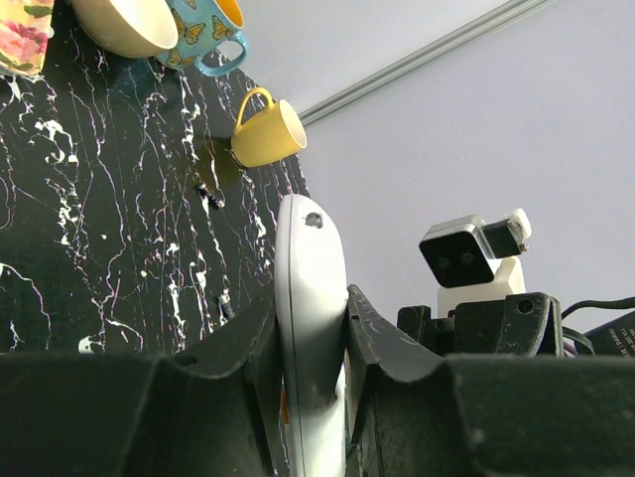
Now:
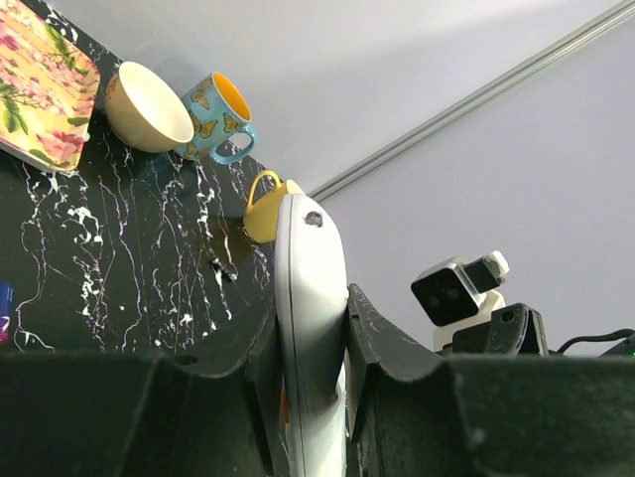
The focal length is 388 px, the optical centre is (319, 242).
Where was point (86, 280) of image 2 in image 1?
[63, 206]
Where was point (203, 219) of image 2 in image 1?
[189, 138]
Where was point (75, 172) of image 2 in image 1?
[40, 77]
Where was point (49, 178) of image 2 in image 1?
[8, 82]
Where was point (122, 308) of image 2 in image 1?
[104, 237]
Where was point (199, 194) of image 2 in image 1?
[184, 110]
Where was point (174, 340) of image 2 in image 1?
[160, 271]
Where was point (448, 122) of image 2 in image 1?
[456, 46]
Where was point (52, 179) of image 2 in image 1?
[12, 84]
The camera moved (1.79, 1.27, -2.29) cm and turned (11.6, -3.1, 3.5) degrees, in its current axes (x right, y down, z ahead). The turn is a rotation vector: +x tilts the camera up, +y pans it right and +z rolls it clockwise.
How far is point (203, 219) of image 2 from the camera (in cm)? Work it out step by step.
In image 1: (189, 138)
Lens distortion: small
With the camera's turn undone = (189, 138) rotated by (-11.6, 3.1, -3.5) degrees = (212, 227)
Shift in x = 212 - 203 = 9 px, too small to triangulate
Estimated depth ≈ 56.2 cm
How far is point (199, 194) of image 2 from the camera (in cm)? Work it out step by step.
In image 1: (184, 110)
Lens distortion: small
With the camera's turn undone = (184, 110) rotated by (-11.6, 3.1, -3.5) degrees = (207, 202)
Shift in x = 207 - 199 = 8 px, too small to triangulate
Estimated depth ≈ 58.8 cm
